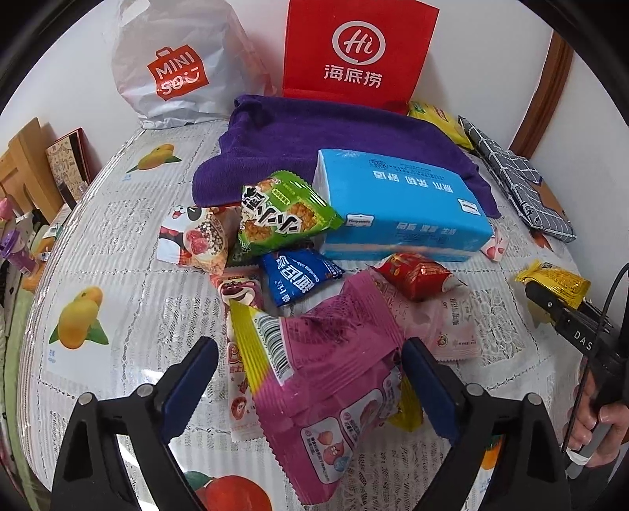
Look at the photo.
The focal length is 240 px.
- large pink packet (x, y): (330, 362)
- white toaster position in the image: not in this picture
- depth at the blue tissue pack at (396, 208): 0.156 m
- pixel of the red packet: (416, 275)
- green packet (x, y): (283, 214)
